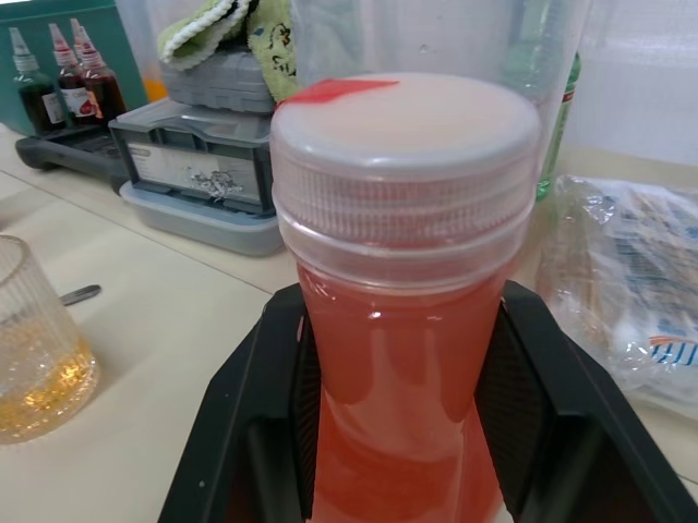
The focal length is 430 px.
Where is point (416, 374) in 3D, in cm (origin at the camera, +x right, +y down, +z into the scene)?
(1.0, 1.8, 6.6)

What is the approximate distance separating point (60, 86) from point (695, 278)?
667 mm

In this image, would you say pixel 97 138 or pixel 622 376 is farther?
pixel 97 138

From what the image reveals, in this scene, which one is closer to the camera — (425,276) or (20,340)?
(425,276)

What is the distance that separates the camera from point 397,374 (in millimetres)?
66

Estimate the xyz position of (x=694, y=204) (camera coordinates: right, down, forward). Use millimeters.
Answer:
(272, -42, 331)

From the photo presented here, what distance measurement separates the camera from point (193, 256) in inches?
14.25

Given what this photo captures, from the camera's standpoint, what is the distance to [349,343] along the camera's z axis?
6.4cm

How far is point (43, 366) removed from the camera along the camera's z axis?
22.0 centimetres

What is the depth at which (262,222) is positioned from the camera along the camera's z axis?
33.8 cm

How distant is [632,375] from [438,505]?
0.558ft

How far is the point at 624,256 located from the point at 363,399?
0.882ft

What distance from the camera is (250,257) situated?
0.36 metres

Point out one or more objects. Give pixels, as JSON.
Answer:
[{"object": "cap", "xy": [406, 136]}]

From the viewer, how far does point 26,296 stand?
0.20m

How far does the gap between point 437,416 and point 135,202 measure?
372 millimetres

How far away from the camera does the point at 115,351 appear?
278 mm

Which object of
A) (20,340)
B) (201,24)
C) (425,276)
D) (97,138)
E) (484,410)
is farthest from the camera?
(97,138)
